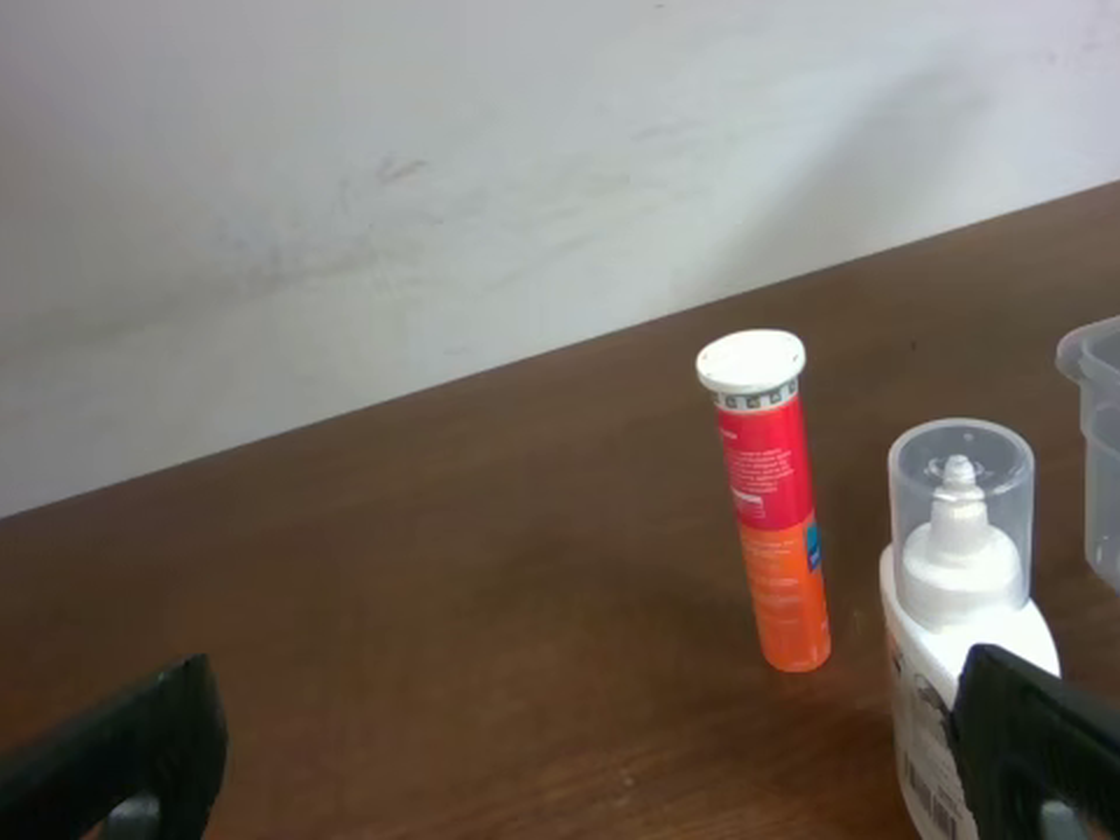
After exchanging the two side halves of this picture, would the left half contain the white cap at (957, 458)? Yes
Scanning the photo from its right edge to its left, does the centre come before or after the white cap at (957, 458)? After
